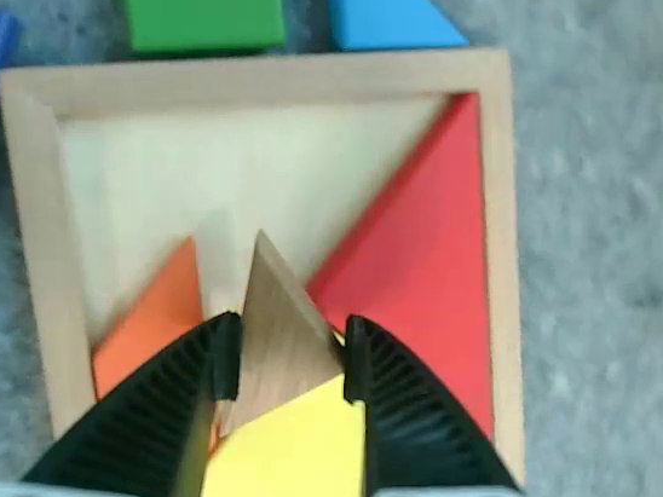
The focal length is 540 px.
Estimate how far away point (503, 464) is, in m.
0.082
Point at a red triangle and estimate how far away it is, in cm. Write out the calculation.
Position in the image: (421, 278)
Edge pixels: (317, 272), (485, 264)
Apparent span = sqrt((485 - 317)**2 + (272 - 264)**2) = 168 px
Actual span ~ 4.5 cm
Distance from the camera = focal length * actual span / apparent span = 540 * 4.5 / 168 = 14.5 cm
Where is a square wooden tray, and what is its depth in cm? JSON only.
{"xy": [253, 70], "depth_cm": 12.5}
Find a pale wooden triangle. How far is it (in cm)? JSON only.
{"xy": [274, 330], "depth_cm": 11.1}
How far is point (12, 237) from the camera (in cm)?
12.2
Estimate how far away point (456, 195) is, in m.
0.142
